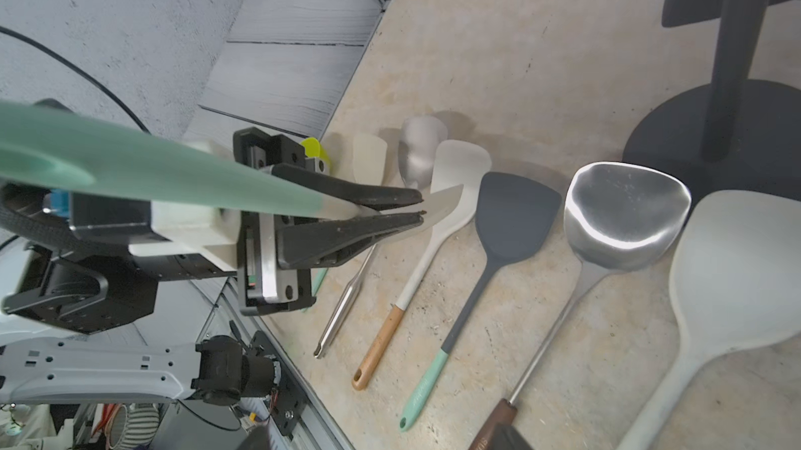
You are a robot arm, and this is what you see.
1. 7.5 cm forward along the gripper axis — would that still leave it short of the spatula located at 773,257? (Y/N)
Y
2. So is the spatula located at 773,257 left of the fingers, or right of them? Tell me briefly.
The spatula located at 773,257? right.
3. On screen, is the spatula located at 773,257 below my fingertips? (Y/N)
N.
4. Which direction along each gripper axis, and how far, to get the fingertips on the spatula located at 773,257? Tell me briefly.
Shift 27.6 cm right, 2.9 cm down and 15.0 cm forward.
